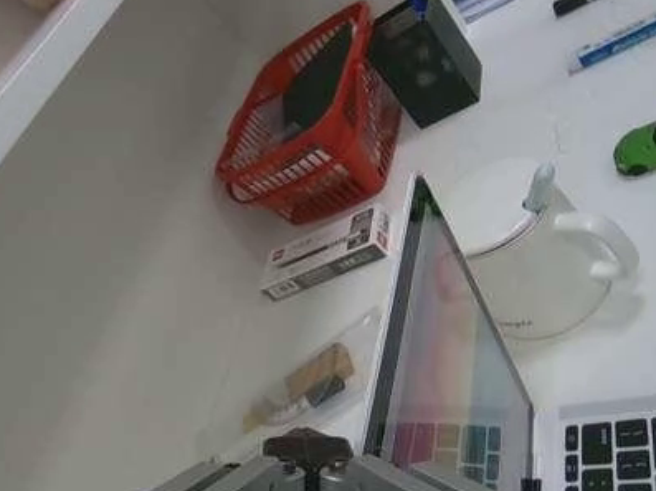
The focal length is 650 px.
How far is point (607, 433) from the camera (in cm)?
36.7
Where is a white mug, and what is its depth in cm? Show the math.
Position in the image: (546, 260)
Endpoints: (503, 161), (583, 319)
Span in the image = √((583 - 503)² + (319 - 161)²) = 177 px
True span ≈ 11.6 cm
Depth = focal length · true span / span in the image = 650 · 11.6 / 177 = 42.6 cm
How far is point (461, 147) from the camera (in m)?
0.648
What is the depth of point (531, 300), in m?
0.417
